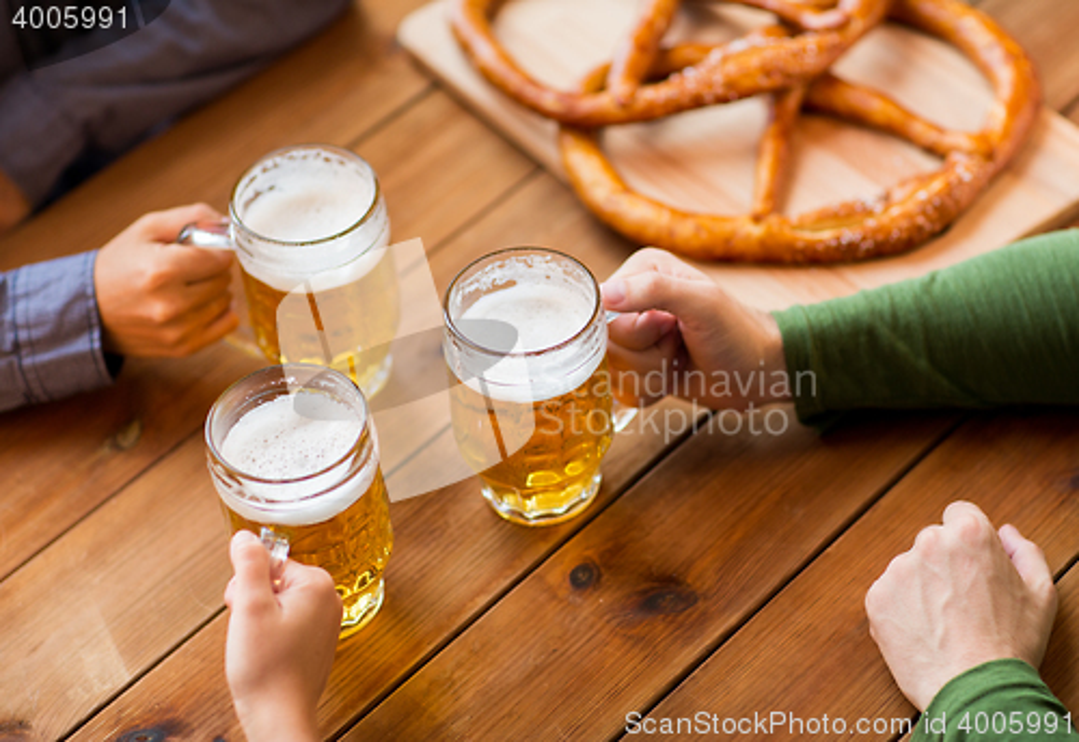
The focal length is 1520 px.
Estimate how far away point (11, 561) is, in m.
0.895
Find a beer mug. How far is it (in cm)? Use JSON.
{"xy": [529, 382], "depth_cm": 78.7}
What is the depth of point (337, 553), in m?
0.794
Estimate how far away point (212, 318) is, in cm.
96.5
